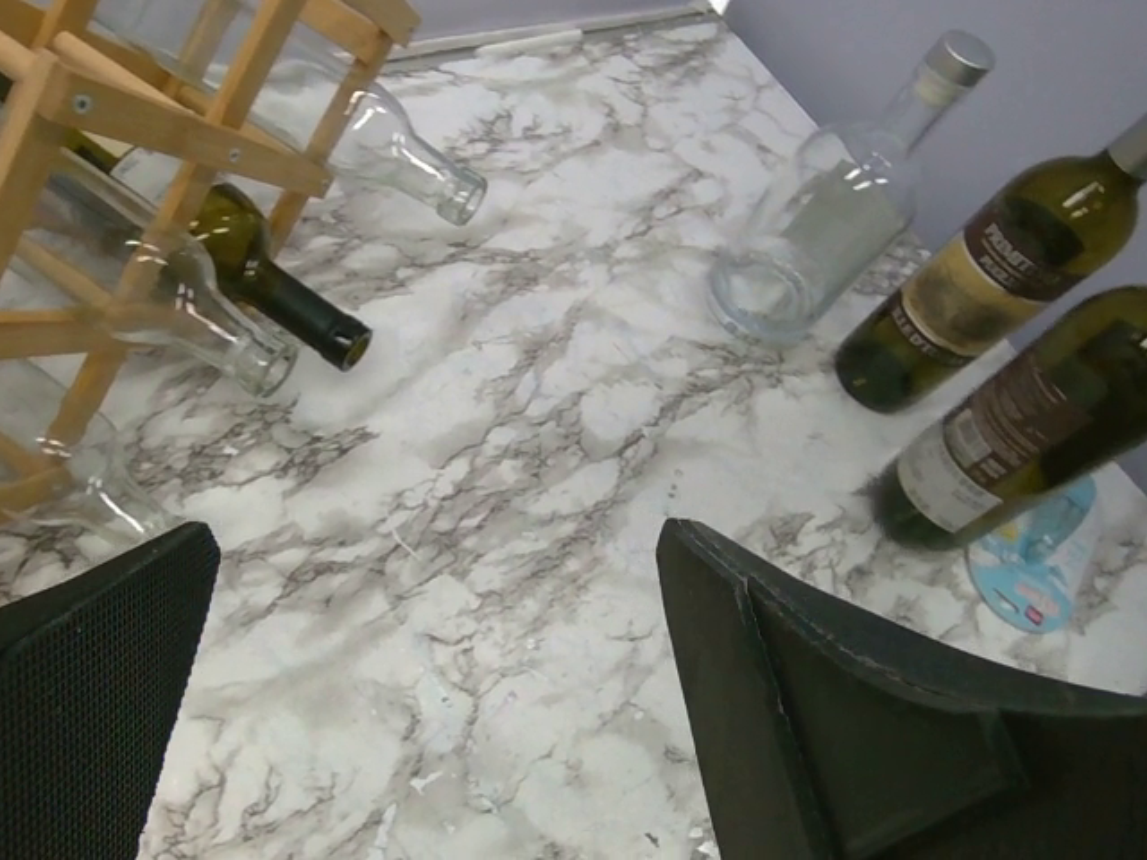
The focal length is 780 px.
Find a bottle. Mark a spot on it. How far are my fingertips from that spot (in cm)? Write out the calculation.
Where the fingertips would meet: pixel (434, 537), depth ~ 14.9 cm
Bottle: pixel (1049, 232), depth ~ 44.8 cm
Ahead = object depth - fingertip depth = 44.8 - 14.9 = 29.9 cm
Right of the fingertips ~ 34.3 cm
Down from the fingertips ~ -14.0 cm
Distance = sqrt(ahead**2 + right**2 + down**2) = sqrt(29.9**2 + 34.3**2 + (-14.0)**2) = 47.6 cm
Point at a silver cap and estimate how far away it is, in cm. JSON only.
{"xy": [959, 58], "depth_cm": 42.2}
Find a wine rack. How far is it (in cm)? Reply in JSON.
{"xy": [94, 88], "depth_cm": 28.6}
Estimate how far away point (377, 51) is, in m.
0.451
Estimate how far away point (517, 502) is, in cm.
50.0
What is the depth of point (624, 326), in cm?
59.0
